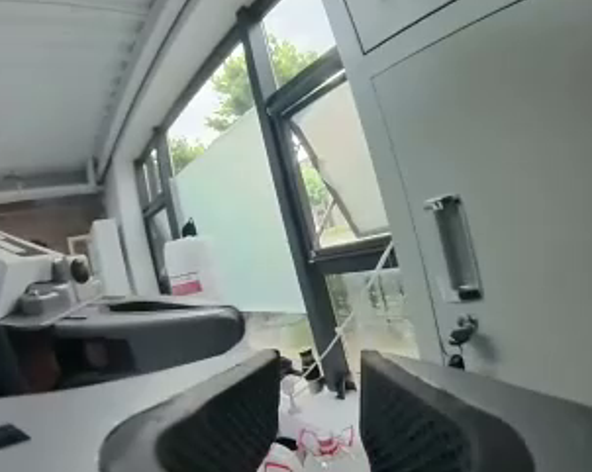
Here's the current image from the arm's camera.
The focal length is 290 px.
Compute the depth of the spot at (267, 386) in camera coordinates. I need it in centimetres. Number only. -> 10.2
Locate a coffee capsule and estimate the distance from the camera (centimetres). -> Not in frame.
depth from camera for the spot at (530, 322)
I need it in centimetres. Number only. -> 22.3
handle visible? -> Yes.
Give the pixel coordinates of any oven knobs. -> Can't see any oven knobs.
